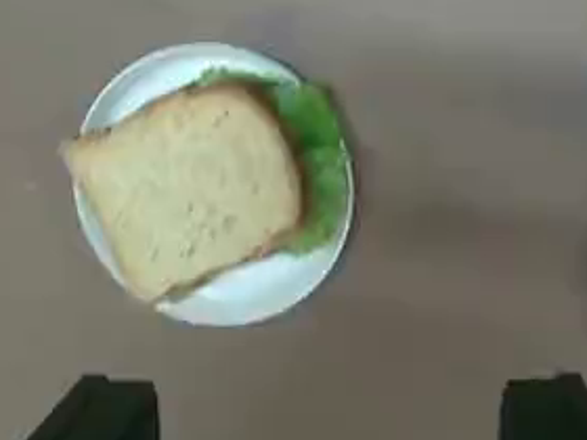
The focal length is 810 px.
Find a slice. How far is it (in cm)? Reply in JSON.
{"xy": [191, 185], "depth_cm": 47.0}
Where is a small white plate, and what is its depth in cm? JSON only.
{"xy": [261, 290], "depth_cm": 53.6}
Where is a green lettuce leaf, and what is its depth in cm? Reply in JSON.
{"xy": [302, 105], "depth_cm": 48.8}
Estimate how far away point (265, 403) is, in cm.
56.4
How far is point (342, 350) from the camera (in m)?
0.55
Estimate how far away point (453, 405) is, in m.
0.55
